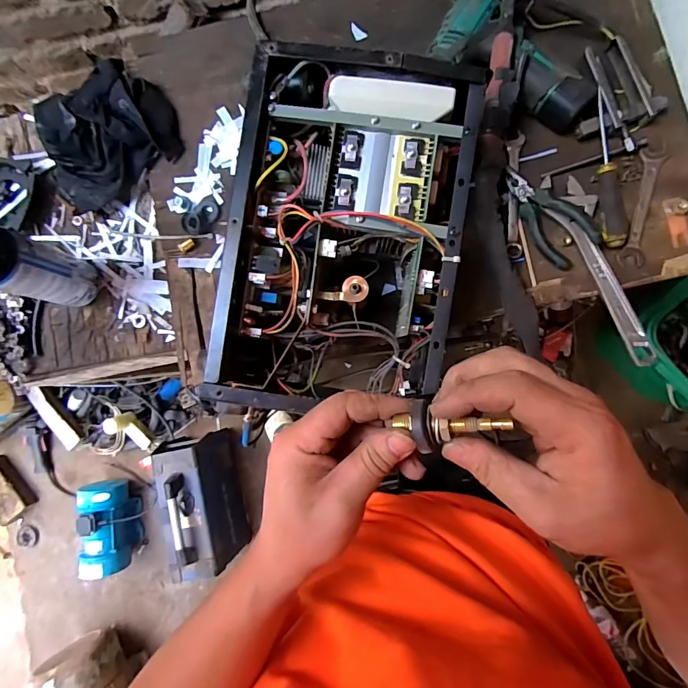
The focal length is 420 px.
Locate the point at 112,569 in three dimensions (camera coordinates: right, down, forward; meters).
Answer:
(-0.643, 0.624, 1.157)

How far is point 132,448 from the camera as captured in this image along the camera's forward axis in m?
1.269

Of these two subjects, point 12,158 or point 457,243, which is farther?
point 12,158

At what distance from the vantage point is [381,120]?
0.388 meters

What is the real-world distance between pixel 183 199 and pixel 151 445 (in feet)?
3.081

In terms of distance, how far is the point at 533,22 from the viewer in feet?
1.532

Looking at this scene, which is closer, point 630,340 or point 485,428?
point 485,428

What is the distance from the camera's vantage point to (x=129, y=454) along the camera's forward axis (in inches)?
50.55

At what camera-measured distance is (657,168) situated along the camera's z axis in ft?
1.550

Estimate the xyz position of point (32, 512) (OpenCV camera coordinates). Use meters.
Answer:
(-0.983, 0.531, 1.317)

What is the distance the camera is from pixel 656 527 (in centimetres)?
20.5

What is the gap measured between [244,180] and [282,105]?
8.3 centimetres

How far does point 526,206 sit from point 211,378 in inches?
15.65

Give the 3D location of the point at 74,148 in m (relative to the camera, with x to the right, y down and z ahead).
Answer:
(-0.316, -0.229, 0.489)

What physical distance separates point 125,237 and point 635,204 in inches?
24.18

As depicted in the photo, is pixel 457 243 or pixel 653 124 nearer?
pixel 457 243

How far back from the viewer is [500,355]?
23.1 cm

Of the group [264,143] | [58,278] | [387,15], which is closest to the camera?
[264,143]

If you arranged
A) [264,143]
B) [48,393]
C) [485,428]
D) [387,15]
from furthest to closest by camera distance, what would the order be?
[48,393], [387,15], [264,143], [485,428]

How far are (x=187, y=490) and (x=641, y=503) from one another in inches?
42.42

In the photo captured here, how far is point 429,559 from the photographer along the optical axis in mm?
327

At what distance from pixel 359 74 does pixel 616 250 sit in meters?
0.345

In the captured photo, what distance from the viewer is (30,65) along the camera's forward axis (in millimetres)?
688
